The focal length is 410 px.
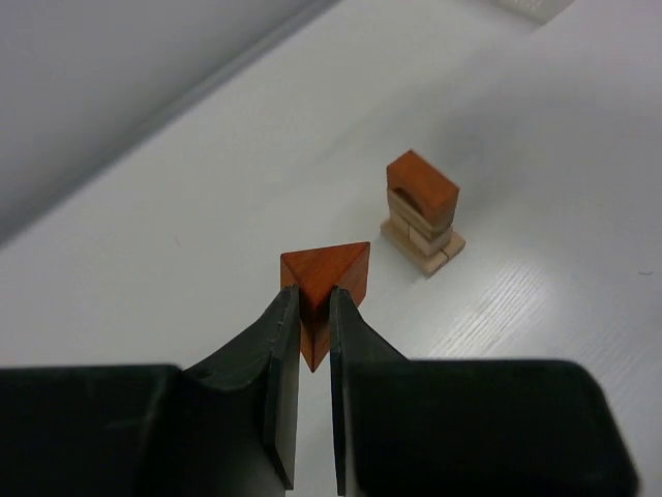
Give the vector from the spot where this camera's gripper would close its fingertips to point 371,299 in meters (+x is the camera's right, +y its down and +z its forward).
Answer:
(0.044, 0.033, 0.260)

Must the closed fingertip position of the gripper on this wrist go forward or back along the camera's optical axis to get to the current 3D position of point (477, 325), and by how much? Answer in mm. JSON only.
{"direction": "forward", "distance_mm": 231}

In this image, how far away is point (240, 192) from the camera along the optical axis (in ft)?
1.65

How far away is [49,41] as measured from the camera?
19.29 inches

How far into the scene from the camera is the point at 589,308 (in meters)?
0.37

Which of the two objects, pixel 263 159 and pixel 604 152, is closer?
pixel 604 152

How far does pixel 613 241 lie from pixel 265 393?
16.98 inches

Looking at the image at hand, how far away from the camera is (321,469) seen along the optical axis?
34.9 cm

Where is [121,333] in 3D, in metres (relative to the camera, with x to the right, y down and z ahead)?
(-0.235, 0.093, 0.443)

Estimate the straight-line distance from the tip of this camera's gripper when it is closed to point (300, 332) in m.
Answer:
0.02

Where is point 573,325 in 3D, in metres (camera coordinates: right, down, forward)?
(0.217, 0.069, 0.365)

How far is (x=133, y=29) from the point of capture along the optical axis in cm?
54.3

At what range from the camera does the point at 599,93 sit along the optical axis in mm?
474

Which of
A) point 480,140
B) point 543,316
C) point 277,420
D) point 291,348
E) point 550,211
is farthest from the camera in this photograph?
point 480,140

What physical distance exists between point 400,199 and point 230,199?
230mm

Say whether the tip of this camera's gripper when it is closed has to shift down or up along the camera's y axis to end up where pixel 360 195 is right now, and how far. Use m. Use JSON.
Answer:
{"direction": "up", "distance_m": 0.080}

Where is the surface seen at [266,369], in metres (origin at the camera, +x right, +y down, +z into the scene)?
(-0.013, 0.023, 0.077)

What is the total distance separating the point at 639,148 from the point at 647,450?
303 mm

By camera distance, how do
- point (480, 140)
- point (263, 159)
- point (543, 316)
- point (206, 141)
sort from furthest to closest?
point (206, 141)
point (263, 159)
point (480, 140)
point (543, 316)

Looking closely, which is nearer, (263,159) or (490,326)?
(490,326)

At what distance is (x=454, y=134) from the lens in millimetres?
483

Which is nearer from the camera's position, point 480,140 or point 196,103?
point 480,140

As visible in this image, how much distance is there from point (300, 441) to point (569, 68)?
528 mm

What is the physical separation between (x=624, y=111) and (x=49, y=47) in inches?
27.09

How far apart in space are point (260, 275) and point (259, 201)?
0.10 m

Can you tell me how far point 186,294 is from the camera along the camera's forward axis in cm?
45.0

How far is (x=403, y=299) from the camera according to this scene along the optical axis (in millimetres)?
404
